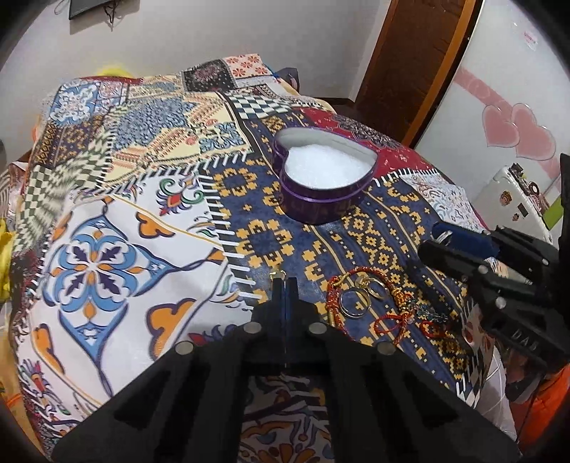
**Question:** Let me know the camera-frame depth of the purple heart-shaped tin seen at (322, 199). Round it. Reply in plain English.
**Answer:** Close to 15 cm.

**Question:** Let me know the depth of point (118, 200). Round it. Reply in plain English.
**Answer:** Close to 16 cm.

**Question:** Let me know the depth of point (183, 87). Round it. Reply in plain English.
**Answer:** Close to 49 cm.

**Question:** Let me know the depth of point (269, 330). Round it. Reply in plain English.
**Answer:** Close to 8 cm.

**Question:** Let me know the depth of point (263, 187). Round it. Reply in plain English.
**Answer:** Close to 19 cm.

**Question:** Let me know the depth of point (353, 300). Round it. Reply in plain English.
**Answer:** Close to 14 cm.

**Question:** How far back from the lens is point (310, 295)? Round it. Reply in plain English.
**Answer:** It's 14 cm away.

